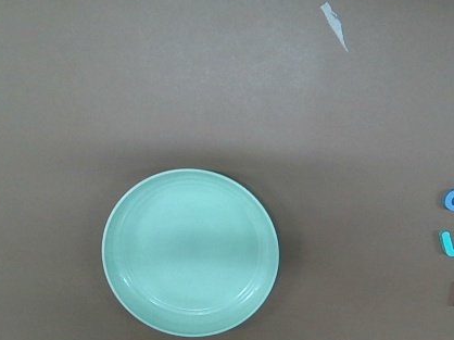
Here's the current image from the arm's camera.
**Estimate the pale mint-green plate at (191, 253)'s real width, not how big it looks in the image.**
19.8 cm

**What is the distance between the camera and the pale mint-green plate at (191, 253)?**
49.3 cm

